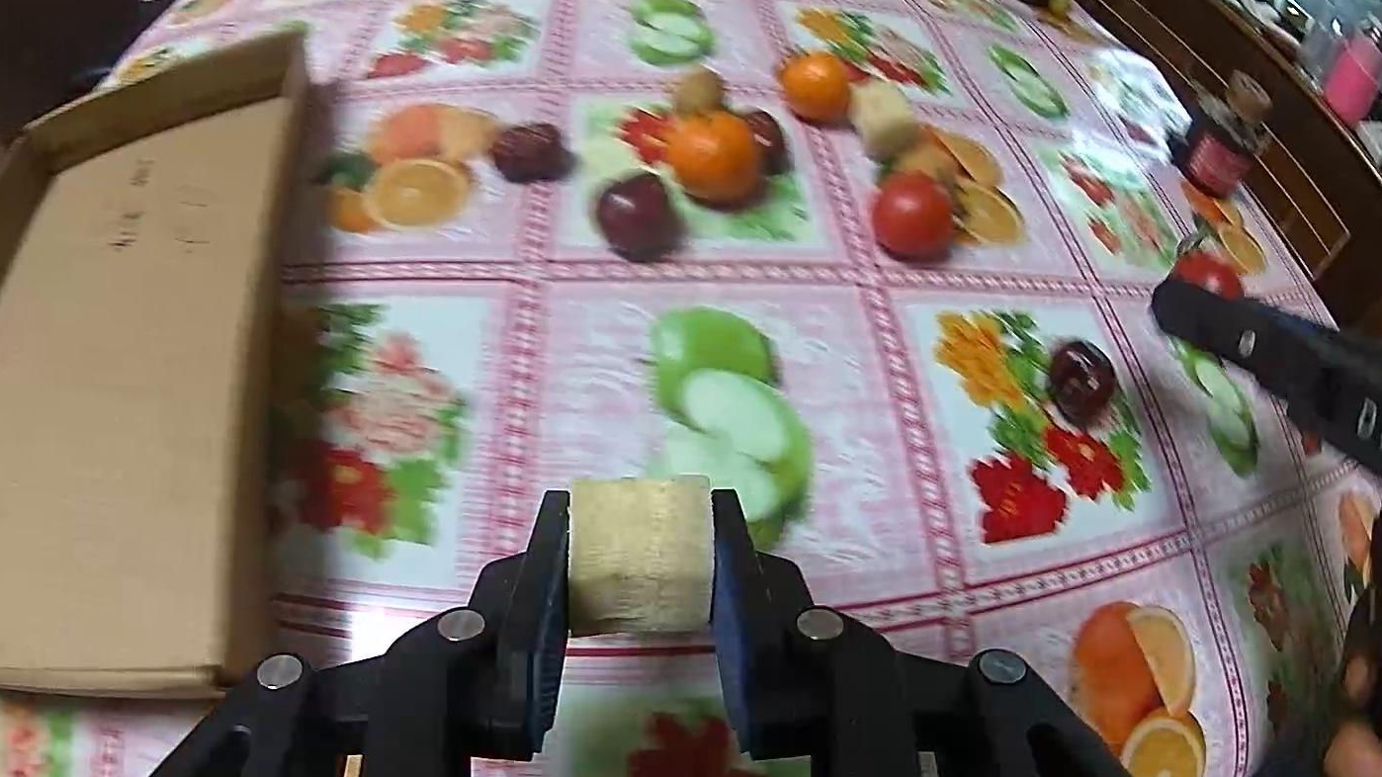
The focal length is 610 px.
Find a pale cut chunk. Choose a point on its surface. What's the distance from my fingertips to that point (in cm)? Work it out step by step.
Where the fingertips would meet: at (637, 510), depth ≈ 13.1 cm
Pale cut chunk: at (638, 535), depth ≈ 10.3 cm
Ahead = object depth − fingertip depth = 10.3 − 13.1 = -2.8 cm
Right of the fingertips ≈ 0.0 cm
Down from the fingertips ≈ -0.3 cm
Distance = √(ahead² + right² + down²) = √((-2.8)² + 0.0² + (-0.3)²) = 2.8 cm
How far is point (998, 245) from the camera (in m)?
0.230
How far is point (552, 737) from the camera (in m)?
0.124
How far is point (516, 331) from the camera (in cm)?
19.4
